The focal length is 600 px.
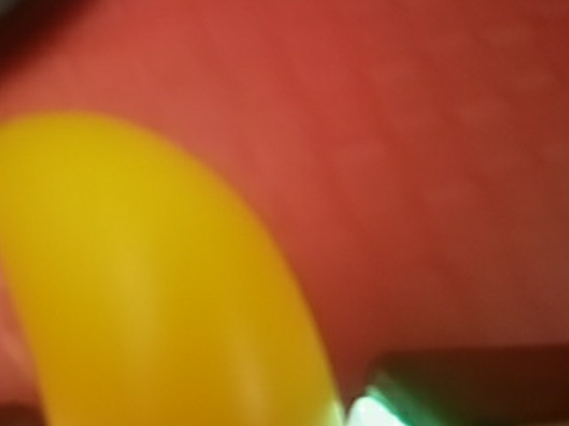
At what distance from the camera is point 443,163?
80mm

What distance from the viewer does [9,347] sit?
0.070 meters

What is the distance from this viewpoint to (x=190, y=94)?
7.8 cm

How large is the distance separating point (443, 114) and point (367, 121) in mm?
10

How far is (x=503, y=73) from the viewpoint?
8.3 cm

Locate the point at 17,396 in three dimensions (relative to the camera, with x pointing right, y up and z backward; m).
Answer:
(-0.033, -0.023, -0.069)

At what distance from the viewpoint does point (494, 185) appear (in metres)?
0.081

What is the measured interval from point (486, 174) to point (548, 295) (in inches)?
0.68

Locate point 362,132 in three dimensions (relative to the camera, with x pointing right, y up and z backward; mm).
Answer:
(10, 10, -80)

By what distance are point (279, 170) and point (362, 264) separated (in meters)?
0.016

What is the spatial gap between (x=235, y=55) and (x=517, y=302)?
0.158 feet

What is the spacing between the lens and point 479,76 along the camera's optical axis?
8.3 cm

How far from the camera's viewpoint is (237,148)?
78 millimetres

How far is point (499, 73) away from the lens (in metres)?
0.083

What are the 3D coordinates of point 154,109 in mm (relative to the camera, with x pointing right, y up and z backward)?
(-17, 14, -77)

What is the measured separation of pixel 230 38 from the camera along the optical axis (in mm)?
80
